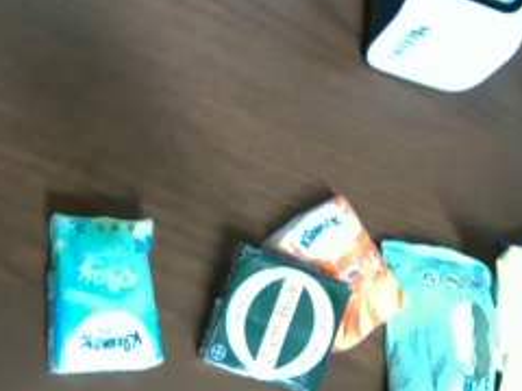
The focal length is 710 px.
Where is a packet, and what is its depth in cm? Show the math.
Position in the image: (105, 322)
Opposite edges: (105, 218), (105, 370)
Apparent size = 370 - 218 = 152 px
Actual size: about 7.2 cm
Distance from the camera = focal length * actual size / apparent size = 710 * 7.2 / 152 = 33.6 cm
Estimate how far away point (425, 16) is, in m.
0.419
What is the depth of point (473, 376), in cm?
38.6
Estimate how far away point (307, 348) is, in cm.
35.9
